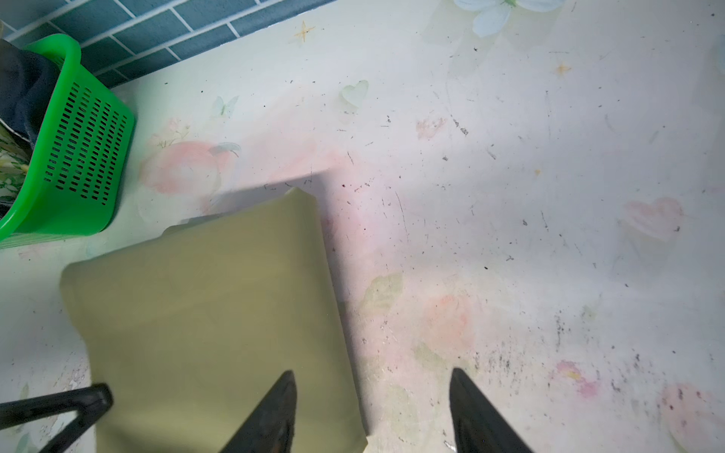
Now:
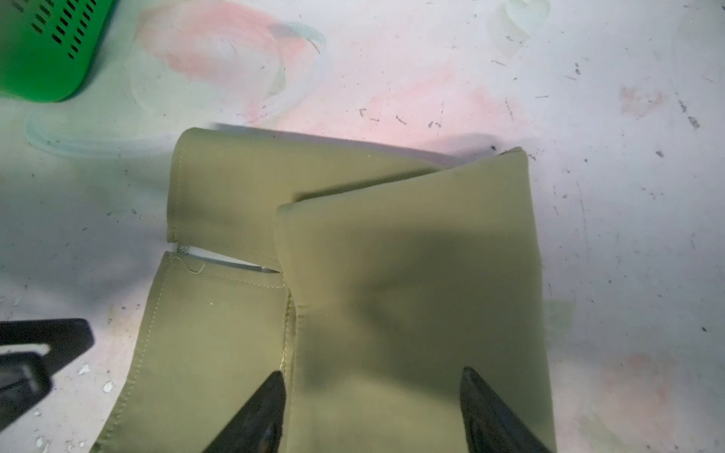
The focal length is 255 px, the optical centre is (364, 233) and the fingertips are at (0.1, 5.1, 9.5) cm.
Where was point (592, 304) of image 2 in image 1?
[413, 270]
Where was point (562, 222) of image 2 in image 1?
[389, 222]
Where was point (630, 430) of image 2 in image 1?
[446, 349]
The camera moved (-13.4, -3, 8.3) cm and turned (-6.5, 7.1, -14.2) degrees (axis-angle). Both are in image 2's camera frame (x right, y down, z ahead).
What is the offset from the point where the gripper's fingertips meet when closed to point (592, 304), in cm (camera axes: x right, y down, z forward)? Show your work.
In image 1: (413, 270)
Lens distortion: small
With the camera's turn undone = (413, 270) rotated by (6.5, -7.1, 14.2) degrees = (374, 247)
Shift in x = 374 − 592 = -218 px
Pixels from centre = 374 − 364 = 10 px
Depth = (focal length × move right − pixels from centre × move ahead) ÷ shift = (255 × (-13.4) − 10 × 8.3) ÷ (-218) = (-3417 − 83) ÷ (-218) = -3500 ÷ (-218) = 16.1 cm
Right of the camera ≈ 14.4 cm
Down from the camera ≈ 4.2 cm
Offset = (right, down, depth) − fingertips = (14.4, 4.2, 16.1) − (0.1, 5.1, 9.5) = (14.3, -0.9, 6.6) cm
If I closed now, would that point be between the fingertips? no
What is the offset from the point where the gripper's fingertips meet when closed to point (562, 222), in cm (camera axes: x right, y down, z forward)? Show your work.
In image 1: (389, 222)
Lens distortion: small
With the camera's turn undone = (389, 222) rotated by (6.5, -7.1, 14.2) degrees = (363, 196)
Shift in x = 363 − 562 = -199 px
Pixels from centre = 363 − 364 = -1 px
Depth = (focal length × move right − pixels from centre × move ahead) ÷ shift = (255 × (-13.4) − (-1) × 8.3) ÷ (-199) = (-3417 − (-8.3)) ÷ (-199) = -3408.7 ÷ (-199) = 17.1 cm
Right of the camera = (x − centre x) × depth ÷ focal length = (562 − 364) × 17.1 ÷ 255 = 13.3 cm
Down from the camera = (y − centre y) × depth ÷ focal length = (222 − 233) × 17.1 ÷ 255 = -0.7 cm
Offset = (right, down, depth) − fingertips = (13.3, -0.7, 17.1) − (0.1, 5.1, 9.5) = (13.2, -5.8, 7.6) cm
If I closed now, would that point be between the fingertips? no
